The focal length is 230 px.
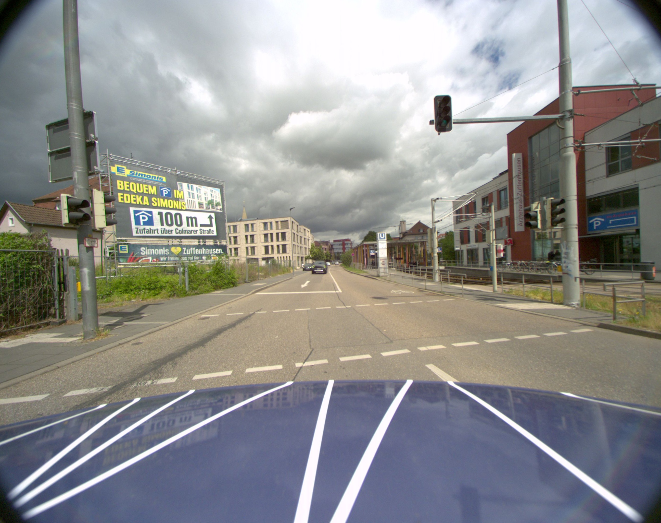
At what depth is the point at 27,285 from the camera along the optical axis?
5635mm

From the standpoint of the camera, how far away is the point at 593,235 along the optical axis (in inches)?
818

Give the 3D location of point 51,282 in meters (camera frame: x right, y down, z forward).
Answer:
(-7.26, 0.47, 6.01)

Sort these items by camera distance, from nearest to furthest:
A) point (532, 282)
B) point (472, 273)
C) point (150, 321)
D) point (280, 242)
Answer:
point (150, 321) < point (532, 282) < point (472, 273) < point (280, 242)

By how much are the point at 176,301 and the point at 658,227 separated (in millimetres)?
31094

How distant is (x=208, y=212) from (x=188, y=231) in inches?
76.9

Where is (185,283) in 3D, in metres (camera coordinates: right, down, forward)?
(-7.20, 0.96, 11.43)

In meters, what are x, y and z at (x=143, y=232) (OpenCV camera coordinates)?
(-10.62, -1.77, 13.10)

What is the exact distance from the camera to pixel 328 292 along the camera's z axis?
1265 centimetres

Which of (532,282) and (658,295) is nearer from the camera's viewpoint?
(658,295)

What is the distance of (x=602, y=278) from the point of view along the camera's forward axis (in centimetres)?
1499

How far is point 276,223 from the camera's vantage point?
6546 centimetres

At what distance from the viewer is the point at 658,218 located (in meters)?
16.5

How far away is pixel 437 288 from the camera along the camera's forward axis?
13425mm

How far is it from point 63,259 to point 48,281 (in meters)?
0.72

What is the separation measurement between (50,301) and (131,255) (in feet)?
25.0

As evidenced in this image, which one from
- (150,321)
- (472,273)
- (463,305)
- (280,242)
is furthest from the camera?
(280,242)

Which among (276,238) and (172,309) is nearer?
(172,309)

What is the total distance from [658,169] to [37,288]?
108 feet

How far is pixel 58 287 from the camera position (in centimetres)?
641

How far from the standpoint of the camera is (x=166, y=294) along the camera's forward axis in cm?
1077

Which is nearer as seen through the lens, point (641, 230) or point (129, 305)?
point (129, 305)

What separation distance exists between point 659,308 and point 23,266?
17168mm
